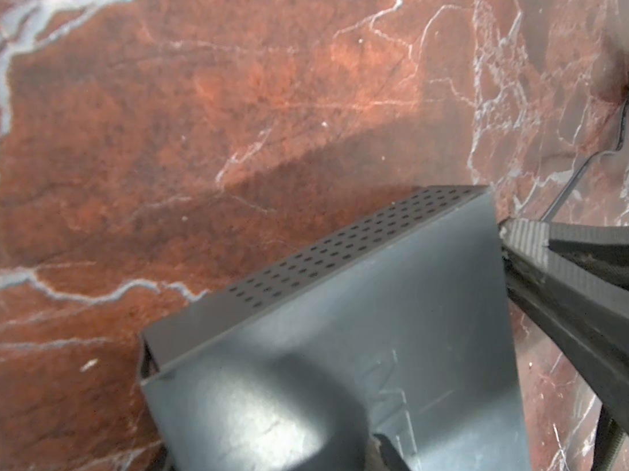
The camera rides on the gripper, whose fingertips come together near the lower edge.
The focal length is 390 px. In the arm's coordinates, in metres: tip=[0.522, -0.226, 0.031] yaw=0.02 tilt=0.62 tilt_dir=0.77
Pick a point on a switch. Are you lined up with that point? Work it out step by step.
Switch: pixel (326, 371)
Spot straight below the gripper: (275, 460)
Offset right in the picture ≈ 0.007 m
Offset up in the picture ≈ 0.023 m
Picture right, in the arm's axes = (cos(yaw), sin(yaw)) = (cos(0.02), sin(0.02)) = (1.000, 0.020)
Picture up, in the arm's axes = (-sin(yaw), cos(yaw)) = (-0.020, 1.000)
Move = offset right × picture right + offset up × picture up = 0.007 × (1.000, 0.020) + 0.023 × (-0.020, 1.000) = (0.007, 0.023) m
Goal = tip + move = (0.522, -0.226) + (0.007, 0.023) = (0.529, -0.203) m
Length of the move = √(0.007² + 0.023²) = 0.024 m
Lined up (within 0.02 m)? 0.024 ≥ 0.02, so no
